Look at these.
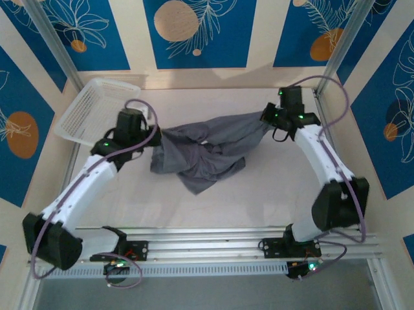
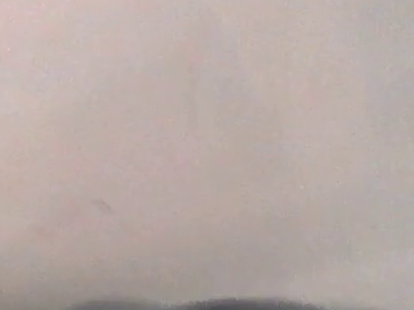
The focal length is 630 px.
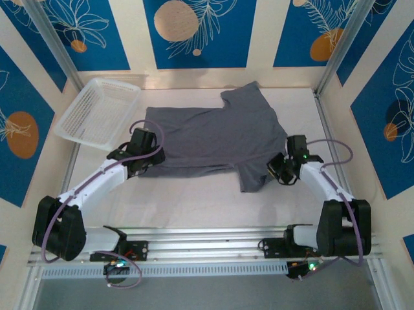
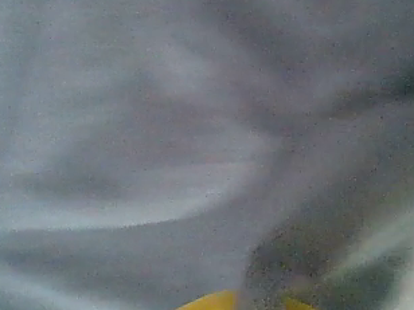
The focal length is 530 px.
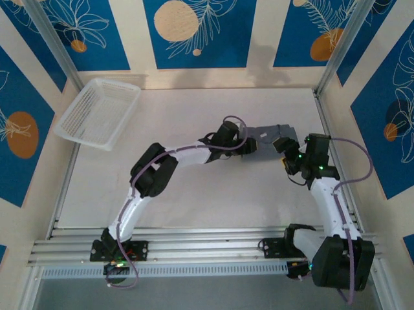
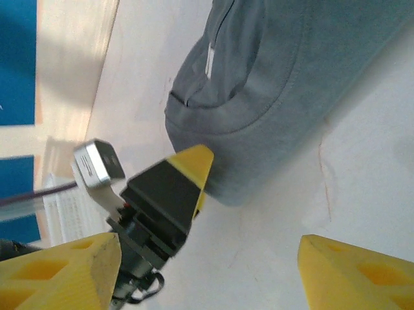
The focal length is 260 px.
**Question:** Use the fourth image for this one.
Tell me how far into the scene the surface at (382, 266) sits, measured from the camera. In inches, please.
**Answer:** 5

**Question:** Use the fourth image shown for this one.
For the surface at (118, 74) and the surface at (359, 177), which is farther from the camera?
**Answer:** surface at (118, 74)

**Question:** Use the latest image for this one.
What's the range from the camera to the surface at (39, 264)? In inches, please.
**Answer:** 3

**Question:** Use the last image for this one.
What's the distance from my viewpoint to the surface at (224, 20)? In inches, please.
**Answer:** 8

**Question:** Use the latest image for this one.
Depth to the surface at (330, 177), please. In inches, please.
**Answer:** 8

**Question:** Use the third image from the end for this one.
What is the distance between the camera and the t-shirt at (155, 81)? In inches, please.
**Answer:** 6

